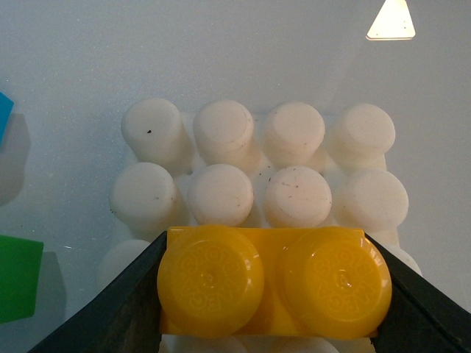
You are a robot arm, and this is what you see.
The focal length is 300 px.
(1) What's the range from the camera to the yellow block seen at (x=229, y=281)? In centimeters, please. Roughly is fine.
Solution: Looking through the camera, the yellow block seen at (x=229, y=281) is about 7 cm away.
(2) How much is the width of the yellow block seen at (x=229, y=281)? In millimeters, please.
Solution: Side to side, the width of the yellow block seen at (x=229, y=281) is about 28 mm.
